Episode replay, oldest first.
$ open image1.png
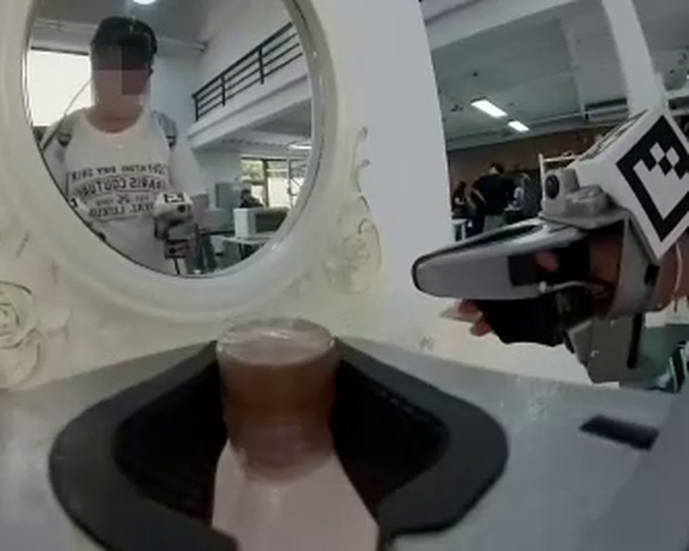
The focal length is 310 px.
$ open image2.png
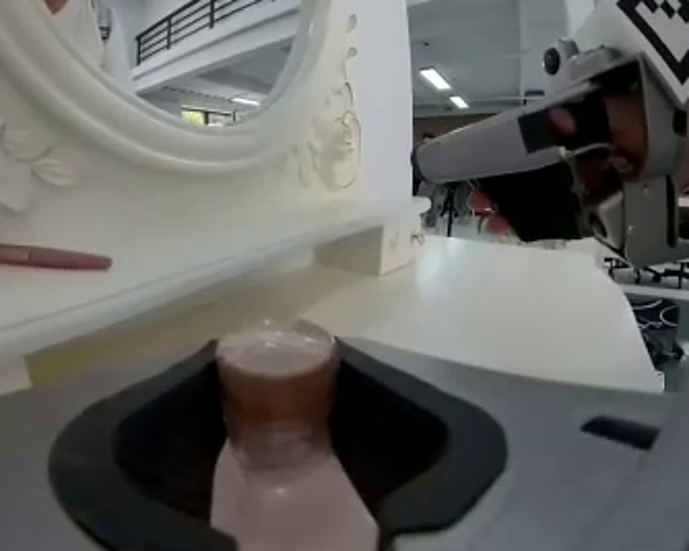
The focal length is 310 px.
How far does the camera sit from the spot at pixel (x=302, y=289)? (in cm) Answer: about 39.1 cm
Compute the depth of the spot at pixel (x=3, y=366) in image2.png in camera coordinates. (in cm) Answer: about 8.2 cm
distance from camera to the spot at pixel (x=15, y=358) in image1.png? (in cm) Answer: about 20.4 cm
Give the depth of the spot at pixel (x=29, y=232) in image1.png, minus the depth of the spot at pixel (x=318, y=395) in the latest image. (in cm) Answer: 10.5 cm
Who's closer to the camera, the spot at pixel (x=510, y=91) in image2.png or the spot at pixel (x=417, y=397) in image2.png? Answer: the spot at pixel (x=417, y=397) in image2.png
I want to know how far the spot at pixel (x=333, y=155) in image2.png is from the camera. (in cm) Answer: about 46.2 cm
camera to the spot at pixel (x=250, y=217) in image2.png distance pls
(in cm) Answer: about 34.4 cm
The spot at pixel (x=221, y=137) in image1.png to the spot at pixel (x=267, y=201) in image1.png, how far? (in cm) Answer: about 11.7 cm
